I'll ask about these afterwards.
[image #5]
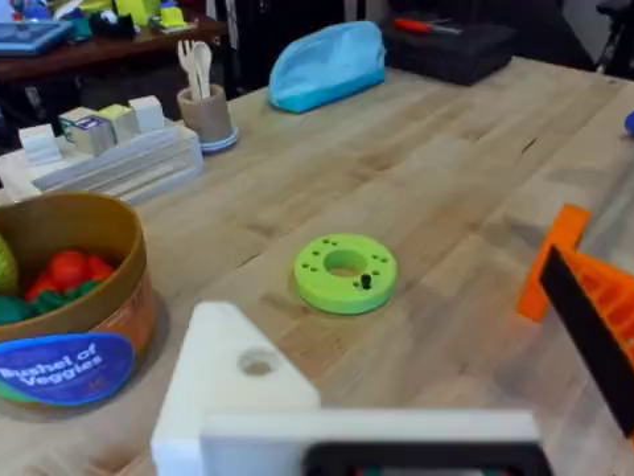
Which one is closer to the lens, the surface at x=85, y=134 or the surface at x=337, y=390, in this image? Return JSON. {"value": "surface at x=337, y=390"}
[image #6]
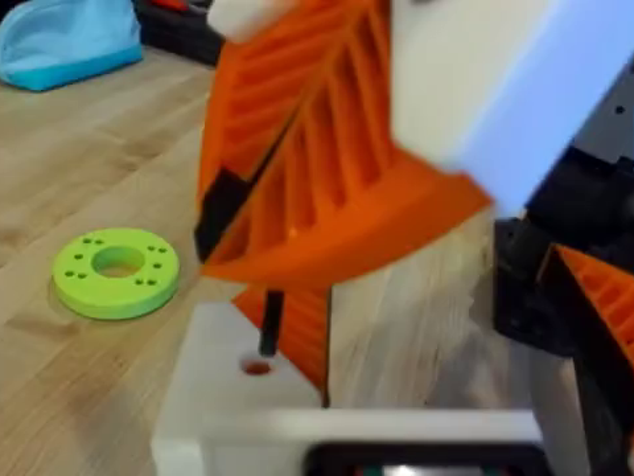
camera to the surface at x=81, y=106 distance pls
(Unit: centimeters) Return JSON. {"value_cm": 59}
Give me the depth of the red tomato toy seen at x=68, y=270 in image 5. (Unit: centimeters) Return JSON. {"value_cm": 34}
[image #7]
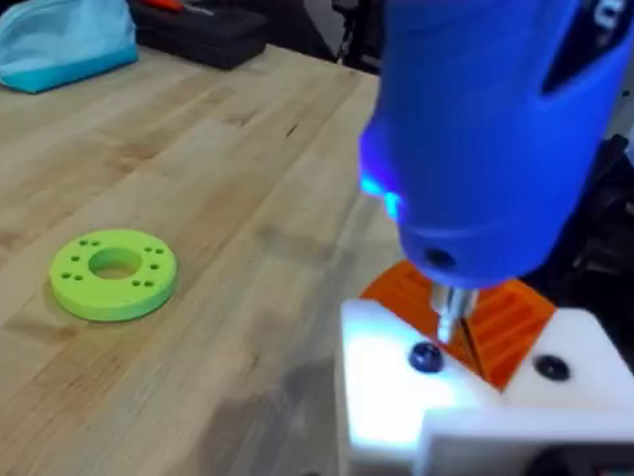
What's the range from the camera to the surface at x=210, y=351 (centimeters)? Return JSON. {"value_cm": 34}
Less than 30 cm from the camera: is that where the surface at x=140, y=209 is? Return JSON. {"value": false}
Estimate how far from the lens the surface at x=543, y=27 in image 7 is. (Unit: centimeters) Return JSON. {"value_cm": 7}
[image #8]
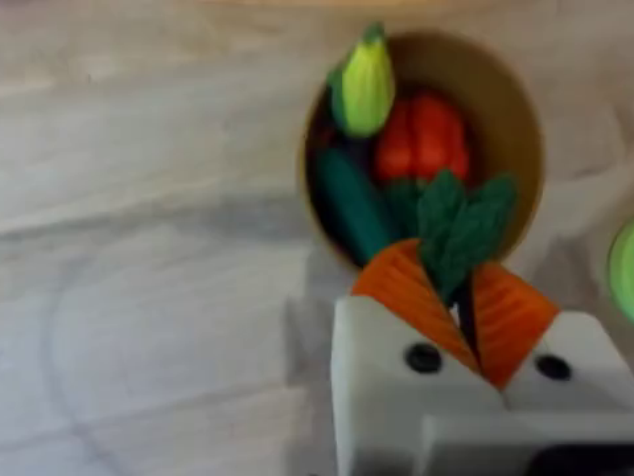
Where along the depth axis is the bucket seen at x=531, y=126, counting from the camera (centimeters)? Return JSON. {"value_cm": 27}
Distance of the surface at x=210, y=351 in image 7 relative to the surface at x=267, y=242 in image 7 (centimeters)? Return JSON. {"value_cm": 14}
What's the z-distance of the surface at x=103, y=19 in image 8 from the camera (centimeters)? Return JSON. {"value_cm": 35}
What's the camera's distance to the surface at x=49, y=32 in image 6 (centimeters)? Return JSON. {"value_cm": 60}
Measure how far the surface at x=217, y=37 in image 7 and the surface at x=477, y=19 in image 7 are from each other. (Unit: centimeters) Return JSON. {"value_cm": 76}
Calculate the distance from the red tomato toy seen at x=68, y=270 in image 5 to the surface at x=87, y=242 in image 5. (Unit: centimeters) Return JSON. {"value_cm": 5}
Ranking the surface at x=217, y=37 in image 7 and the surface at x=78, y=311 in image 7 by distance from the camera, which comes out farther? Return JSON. {"value": "surface at x=217, y=37 in image 7"}
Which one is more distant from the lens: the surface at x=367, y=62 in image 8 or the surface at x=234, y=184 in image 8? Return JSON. {"value": "surface at x=234, y=184 in image 8"}
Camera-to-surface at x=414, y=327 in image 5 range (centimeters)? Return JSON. {"value_cm": 38}
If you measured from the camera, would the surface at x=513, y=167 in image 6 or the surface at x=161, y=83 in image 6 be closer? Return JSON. {"value": "surface at x=513, y=167 in image 6"}
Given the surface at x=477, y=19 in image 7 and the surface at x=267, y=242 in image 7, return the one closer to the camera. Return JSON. {"value": "surface at x=477, y=19 in image 7"}
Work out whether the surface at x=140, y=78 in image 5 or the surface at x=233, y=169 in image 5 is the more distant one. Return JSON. {"value": "surface at x=140, y=78 in image 5"}
